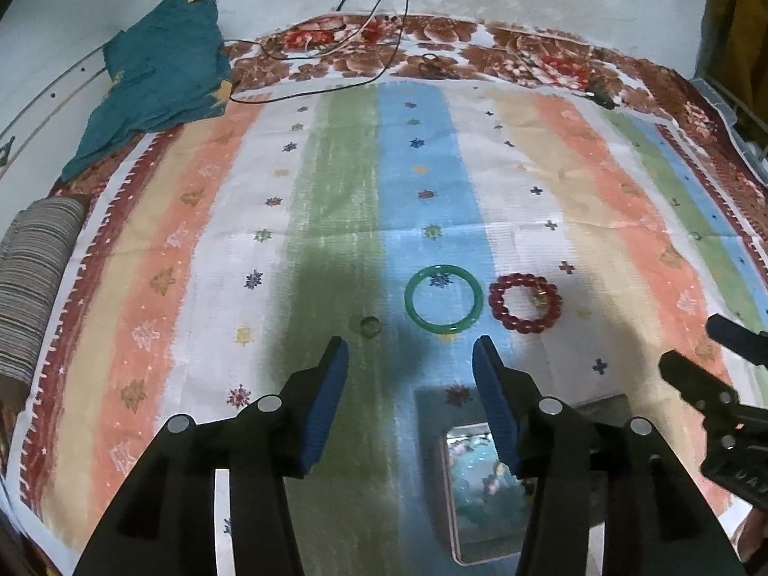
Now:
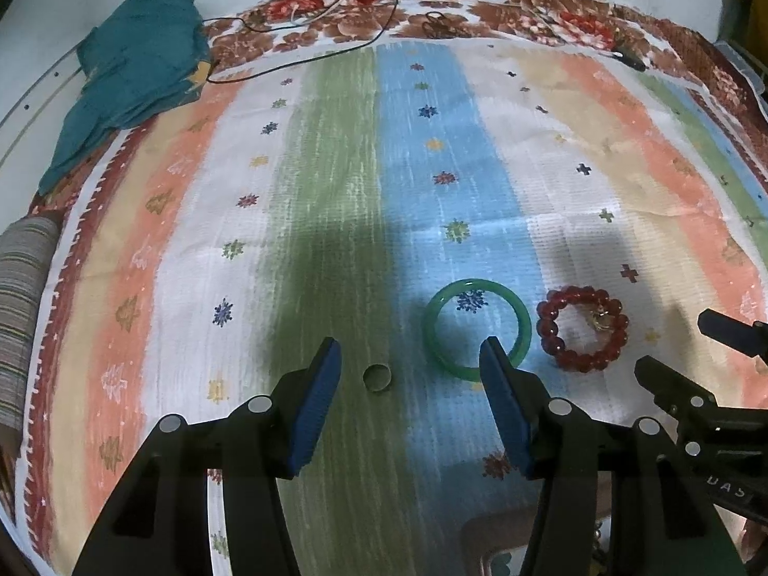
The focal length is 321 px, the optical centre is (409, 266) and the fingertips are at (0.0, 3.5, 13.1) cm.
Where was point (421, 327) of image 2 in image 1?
[403, 296]
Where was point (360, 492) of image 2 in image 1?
[350, 408]
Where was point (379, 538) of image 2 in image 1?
[365, 448]
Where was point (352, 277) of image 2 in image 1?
[354, 261]
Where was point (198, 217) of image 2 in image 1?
[230, 211]
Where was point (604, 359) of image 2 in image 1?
[541, 325]
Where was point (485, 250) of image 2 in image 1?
[452, 246]
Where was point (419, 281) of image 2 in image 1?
[403, 265]
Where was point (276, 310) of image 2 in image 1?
[295, 279]
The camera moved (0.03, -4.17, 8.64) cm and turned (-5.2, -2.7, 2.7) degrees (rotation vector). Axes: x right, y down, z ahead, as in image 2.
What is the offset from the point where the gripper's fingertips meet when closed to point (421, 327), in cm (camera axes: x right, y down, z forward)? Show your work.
In image 1: (403, 296)
Lens distortion: small
With the camera's turn undone = (403, 296) rotated by (5.2, 2.7, -2.7) degrees = (419, 267)
Disparity in y = 267 - 327 = -60 px
Pixels from centre = 267 - 266 = 1 px
Depth = (focal length * move down - pixels from centre * move ahead) / disparity = (321 * (-4.17) - 1 * 8.64) / (-60) = (-1338.57 - 8.64) / (-60) = -1347.21 / (-60) = 22.5 cm
Right of the camera = (x - centre x) * depth / focal length = (421 - 409) * 22.5 / 321 = 0.8 cm
Down from the camera = (y - centre y) * depth / focal length = (327 - 266) * 22.5 / 321 = 4.3 cm
Offset = (right, down, depth) - fingertips = (0.8, 4.3, 22.5) - (0.0, 3.5, 13.1) = (0.8, 0.8, 9.4) cm
Between the fingers? no
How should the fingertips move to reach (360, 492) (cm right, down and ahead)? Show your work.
In image 1: (350, 408)
Lens distortion: too large to triangulate
Depth by eye ≈ 15.5 cm
Right of the camera ≈ -2.9 cm
Down from the camera ≈ 13.5 cm
Offset = (right, down, depth) - fingertips = (-2.9, 13.5, 15.5) - (0.0, 3.5, 13.1) = (-2.9, 10.0, 2.4) cm
Between the fingers? no
